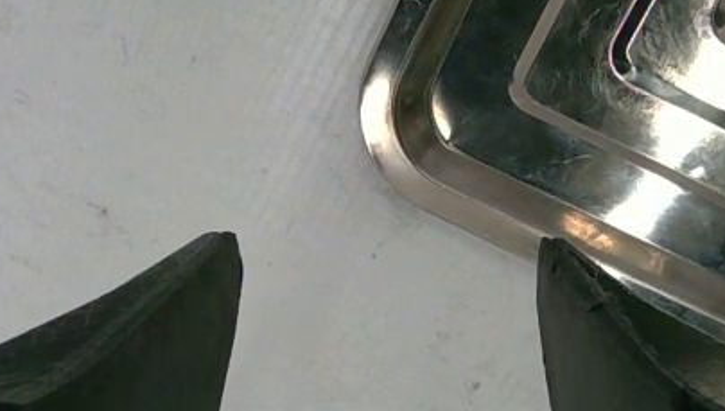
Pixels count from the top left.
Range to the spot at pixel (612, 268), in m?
0.244 meters
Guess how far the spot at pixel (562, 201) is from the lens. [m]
0.248 meters
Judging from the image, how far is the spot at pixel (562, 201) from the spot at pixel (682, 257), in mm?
44 millimeters
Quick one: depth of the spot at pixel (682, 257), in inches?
9.8 inches
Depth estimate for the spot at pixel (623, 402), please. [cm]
8.6 centimeters
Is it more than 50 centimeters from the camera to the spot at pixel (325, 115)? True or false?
False
